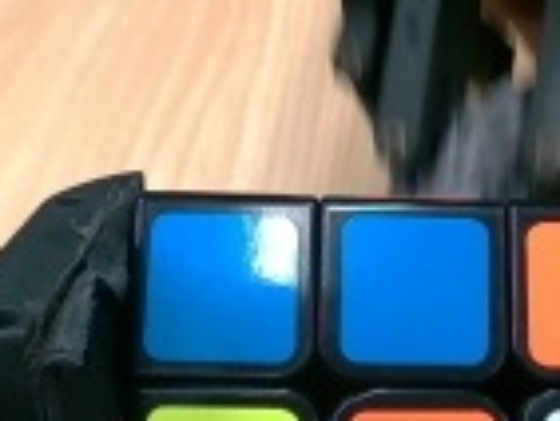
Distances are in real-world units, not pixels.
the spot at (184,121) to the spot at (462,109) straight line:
17.7 centimeters
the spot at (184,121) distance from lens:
33.7 centimeters
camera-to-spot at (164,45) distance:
37.5 centimeters
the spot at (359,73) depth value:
18.3 centimeters
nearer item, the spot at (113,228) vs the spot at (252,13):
the spot at (113,228)
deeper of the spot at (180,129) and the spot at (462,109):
the spot at (180,129)
